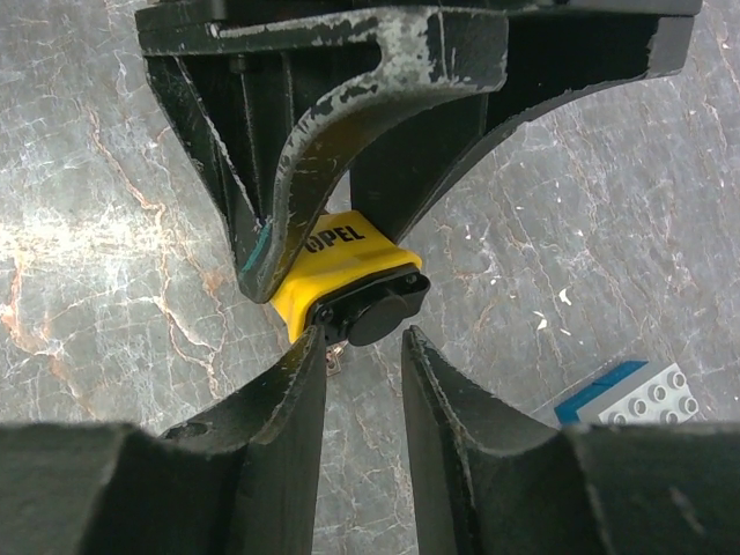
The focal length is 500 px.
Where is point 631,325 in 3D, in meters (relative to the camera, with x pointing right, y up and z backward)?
(0.175, -0.032, -0.333)

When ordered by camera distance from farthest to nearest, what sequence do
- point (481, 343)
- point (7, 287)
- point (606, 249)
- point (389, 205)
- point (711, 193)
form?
point (711, 193) > point (606, 249) > point (481, 343) > point (7, 287) > point (389, 205)

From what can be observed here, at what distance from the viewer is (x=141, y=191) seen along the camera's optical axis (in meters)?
0.254

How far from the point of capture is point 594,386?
307mm

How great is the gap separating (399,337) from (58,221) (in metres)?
0.184

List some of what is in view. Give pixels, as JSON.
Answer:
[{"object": "key", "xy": [333, 356]}]

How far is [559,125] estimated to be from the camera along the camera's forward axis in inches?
13.48

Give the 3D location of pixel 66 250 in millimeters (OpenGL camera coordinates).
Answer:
(-147, 13, -240)

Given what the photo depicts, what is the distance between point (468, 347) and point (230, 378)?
13.6 cm

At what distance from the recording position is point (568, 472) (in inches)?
1.33

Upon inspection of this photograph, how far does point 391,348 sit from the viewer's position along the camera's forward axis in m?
0.280

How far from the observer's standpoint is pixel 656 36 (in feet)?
0.324

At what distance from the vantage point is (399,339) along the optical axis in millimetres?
283

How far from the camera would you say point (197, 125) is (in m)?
0.138

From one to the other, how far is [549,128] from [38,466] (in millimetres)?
358

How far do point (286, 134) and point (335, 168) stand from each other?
0.047 feet

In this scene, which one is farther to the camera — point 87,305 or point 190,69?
point 87,305

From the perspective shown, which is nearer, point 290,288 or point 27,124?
point 290,288
